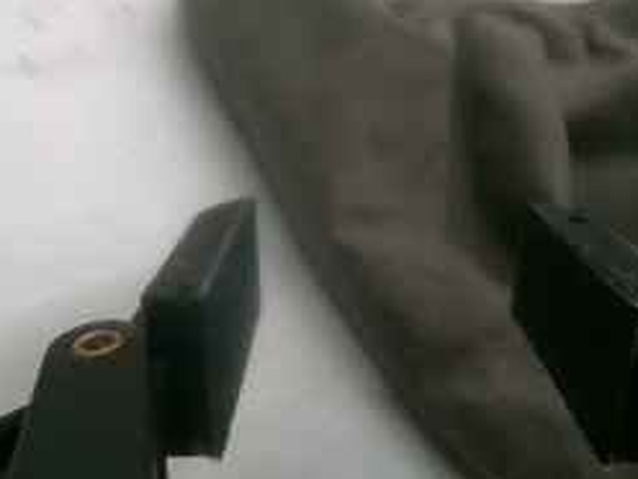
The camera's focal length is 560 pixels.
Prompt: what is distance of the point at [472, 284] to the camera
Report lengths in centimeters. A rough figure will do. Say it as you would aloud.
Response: Thirteen centimetres

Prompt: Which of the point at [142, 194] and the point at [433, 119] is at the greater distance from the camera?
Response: The point at [433, 119]

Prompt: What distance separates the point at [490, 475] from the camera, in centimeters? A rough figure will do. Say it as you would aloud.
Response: Eleven centimetres

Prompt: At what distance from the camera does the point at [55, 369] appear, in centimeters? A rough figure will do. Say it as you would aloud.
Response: Six centimetres

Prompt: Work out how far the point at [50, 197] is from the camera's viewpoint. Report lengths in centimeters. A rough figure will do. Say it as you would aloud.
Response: Thirteen centimetres

